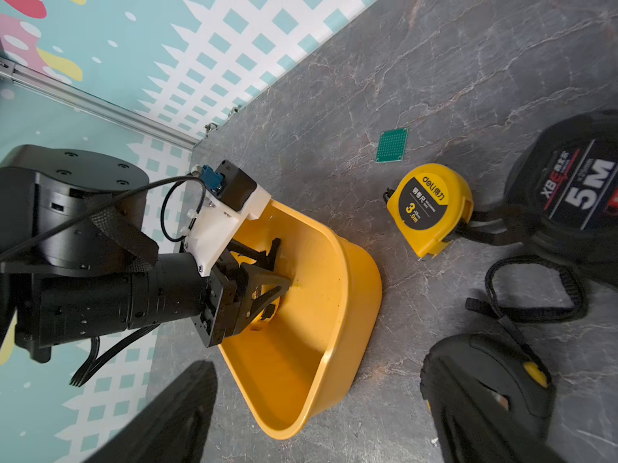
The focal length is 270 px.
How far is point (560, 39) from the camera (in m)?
0.174
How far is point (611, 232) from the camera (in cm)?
11.4
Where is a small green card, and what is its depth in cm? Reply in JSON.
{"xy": [390, 150], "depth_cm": 25.6}
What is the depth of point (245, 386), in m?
0.249
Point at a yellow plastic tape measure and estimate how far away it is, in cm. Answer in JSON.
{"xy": [430, 203], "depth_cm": 18.9}
